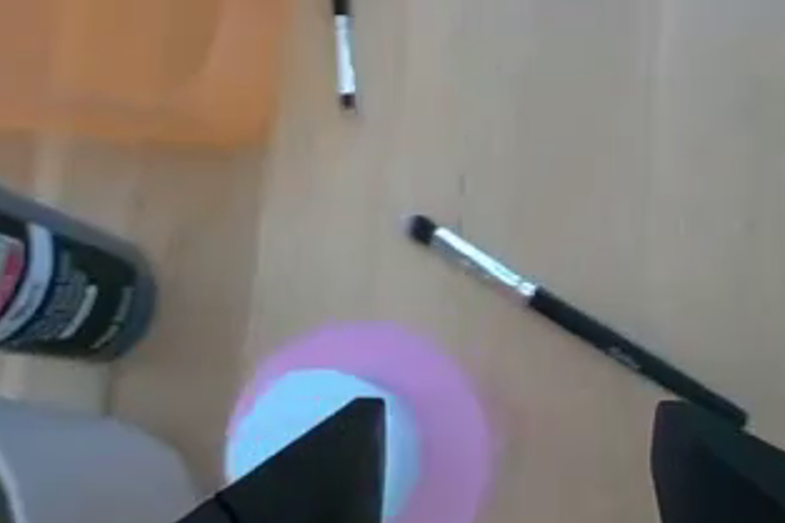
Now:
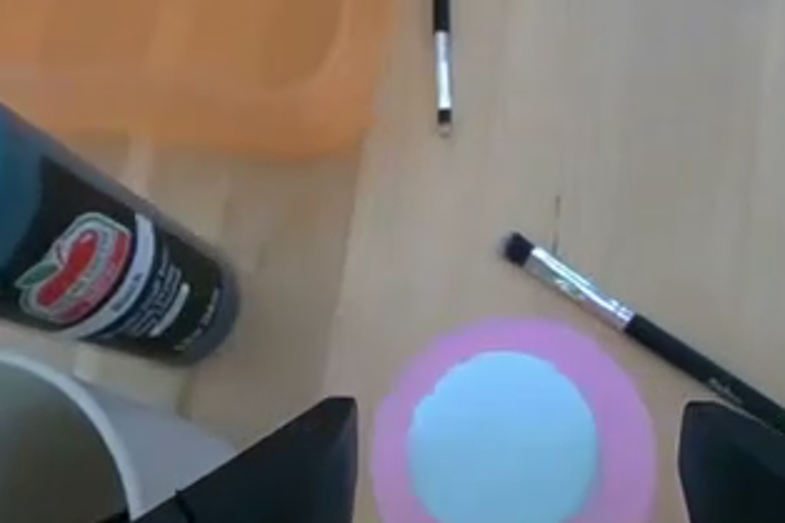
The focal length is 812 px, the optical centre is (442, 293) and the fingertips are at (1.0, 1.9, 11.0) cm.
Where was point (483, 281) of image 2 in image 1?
[393, 259]
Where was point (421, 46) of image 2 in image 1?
[322, 28]
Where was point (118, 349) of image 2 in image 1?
[33, 352]
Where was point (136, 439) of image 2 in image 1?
[25, 449]
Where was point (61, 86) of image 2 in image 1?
out of view
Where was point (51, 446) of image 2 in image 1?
out of view
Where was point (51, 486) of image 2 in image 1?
out of view
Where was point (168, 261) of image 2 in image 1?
[69, 266]
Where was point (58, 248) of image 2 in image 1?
out of view
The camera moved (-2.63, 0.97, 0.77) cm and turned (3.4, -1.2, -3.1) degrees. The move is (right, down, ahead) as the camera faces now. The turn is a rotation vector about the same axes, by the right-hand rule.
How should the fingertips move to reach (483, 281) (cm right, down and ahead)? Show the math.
Same point in image 1: (393, 259)
Lens distortion: small
Corrected for the turn = (393, 259) rotated by (-3.4, 1.2, 3.1) degrees = (411, 305)
Parallax in x = 411 − 483 = -72 px
Pixels from centre = 411 − 442 = -31 px
Depth = (focal length × move right − pixels from centre × move ahead) / parallax = (812 × (-2.63) − (-31) × 0.77) / (-72) = (-2135.56 − (-23.87)) / (-72) = -2111.69 / (-72) = 29.3 cm
Right of the camera = (x − centre x) × depth / focal length = (483 − 442) × 29.3 / 812 = 1.5 cm
Down from the camera = (y − centre y) × depth / focal length = (281 − 293) × 29.3 / 812 = -0.4 cm
Offset = (right, down, depth) − fingertips = (1.5, -0.4, 29.3) − (1.0, 1.9, 11.0) = (0.5, -2.3, 18.3) cm
Between the fingers? no
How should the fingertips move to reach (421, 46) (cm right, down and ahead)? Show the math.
Same point in image 1: (322, 28)
Lens distortion: small
Corrected for the turn = (322, 28) rotated by (-3.4, 1.2, 3.1) degrees = (354, 75)
Parallax in x = 354 − 421 = -67 px
Pixels from centre = 354 − 442 = -88 px
Depth = (focal length × move right − pixels from centre × move ahead) / parallax = (812 × (-2.63) − (-88) × 0.77) / (-67) = (-2135.56 − (-67.76)) / (-67) = -2067.8 / (-67) = 30.9 cm
Right of the camera = (x − centre x) × depth / focal length = (421 − 442) × 30.9 / 812 = -0.8 cm
Down from the camera = (y − centre y) × depth / focal length = (46 − 293) × 30.9 / 812 = -9.4 cm
Offset = (right, down, depth) − fingertips = (-0.8, -9.4, 30.9) − (1.0, 1.9, 11.0) = (-1.8, -11.3, 19.9) cm
Between the fingers? no
